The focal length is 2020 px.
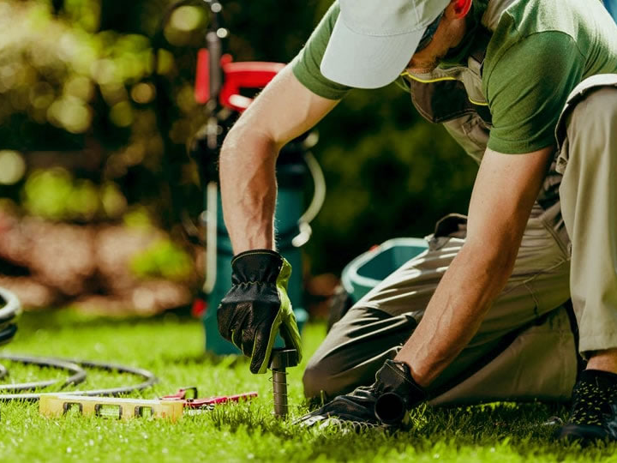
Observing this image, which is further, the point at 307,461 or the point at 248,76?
the point at 248,76

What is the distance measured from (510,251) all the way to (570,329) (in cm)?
149

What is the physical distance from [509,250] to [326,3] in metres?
7.67

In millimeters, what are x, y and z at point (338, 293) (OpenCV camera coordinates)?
(117, 239, 7780)

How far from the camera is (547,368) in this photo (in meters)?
6.28

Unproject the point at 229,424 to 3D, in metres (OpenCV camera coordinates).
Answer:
(-0.20, 0.48, 5.01)

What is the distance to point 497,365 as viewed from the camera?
6306mm

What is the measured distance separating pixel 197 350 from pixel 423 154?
11.4ft

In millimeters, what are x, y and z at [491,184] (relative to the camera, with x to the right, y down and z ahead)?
(439, -112, 4858)

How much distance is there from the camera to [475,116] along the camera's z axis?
612 centimetres

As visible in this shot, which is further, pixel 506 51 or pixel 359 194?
pixel 359 194

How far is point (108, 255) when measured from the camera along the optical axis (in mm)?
14536

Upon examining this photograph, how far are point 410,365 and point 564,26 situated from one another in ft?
3.00

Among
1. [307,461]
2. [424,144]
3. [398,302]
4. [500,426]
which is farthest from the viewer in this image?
[424,144]

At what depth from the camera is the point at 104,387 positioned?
272 inches

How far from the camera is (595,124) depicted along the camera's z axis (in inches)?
185

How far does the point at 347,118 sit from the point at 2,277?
119 inches

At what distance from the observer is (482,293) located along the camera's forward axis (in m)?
4.92

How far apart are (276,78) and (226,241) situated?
9.09ft

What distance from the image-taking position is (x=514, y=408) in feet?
20.9

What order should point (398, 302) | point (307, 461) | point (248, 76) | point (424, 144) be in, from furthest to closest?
point (424, 144), point (248, 76), point (398, 302), point (307, 461)

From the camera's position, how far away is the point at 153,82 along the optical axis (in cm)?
1354

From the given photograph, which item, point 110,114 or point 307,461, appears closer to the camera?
point 307,461
